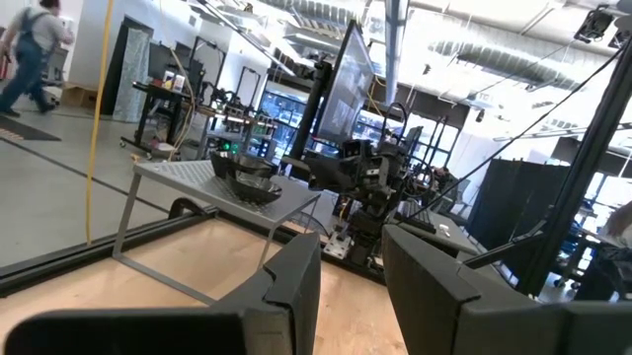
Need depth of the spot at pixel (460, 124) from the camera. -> Its depth is about 183.4 in.
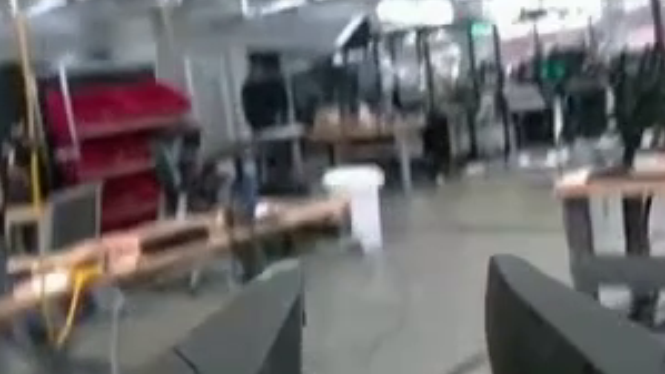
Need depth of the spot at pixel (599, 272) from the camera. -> Its depth is about 106.6 in.
